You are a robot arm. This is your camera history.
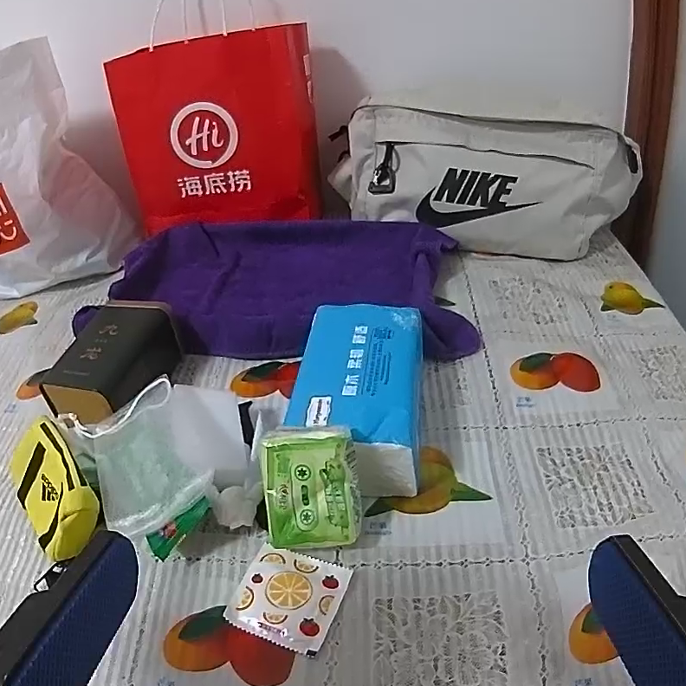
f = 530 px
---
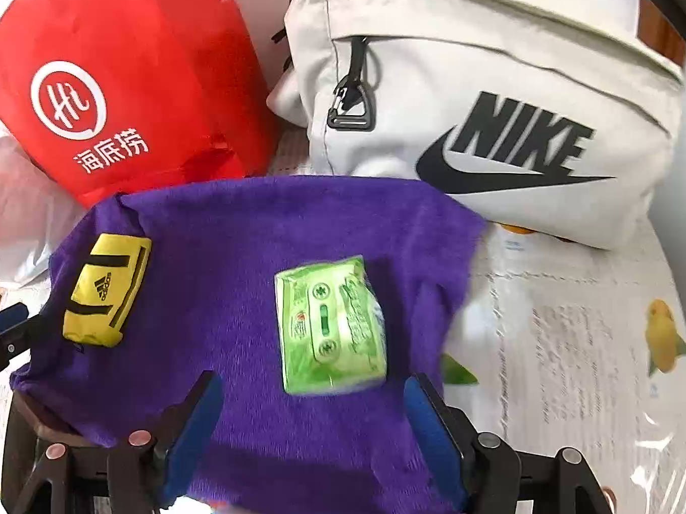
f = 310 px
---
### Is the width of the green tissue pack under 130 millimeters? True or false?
True.

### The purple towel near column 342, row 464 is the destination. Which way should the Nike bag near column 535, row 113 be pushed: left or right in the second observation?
Left.

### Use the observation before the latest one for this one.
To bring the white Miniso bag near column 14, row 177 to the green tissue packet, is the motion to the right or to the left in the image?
Right.

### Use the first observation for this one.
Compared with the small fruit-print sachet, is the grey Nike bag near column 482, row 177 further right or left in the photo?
Right.

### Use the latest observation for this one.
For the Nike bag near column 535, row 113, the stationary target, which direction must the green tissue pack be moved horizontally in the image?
Right.

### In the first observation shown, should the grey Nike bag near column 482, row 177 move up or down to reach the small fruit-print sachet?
Down.

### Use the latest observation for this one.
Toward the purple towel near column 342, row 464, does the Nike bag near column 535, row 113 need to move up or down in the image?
Down.

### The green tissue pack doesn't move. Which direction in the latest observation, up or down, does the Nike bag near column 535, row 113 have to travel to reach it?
Down.

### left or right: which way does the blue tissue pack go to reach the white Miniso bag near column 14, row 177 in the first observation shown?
Left.

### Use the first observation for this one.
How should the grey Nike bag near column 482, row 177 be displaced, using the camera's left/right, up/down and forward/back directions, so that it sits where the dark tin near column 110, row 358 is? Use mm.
Left by 343 millimeters, down by 215 millimeters, back by 163 millimeters.

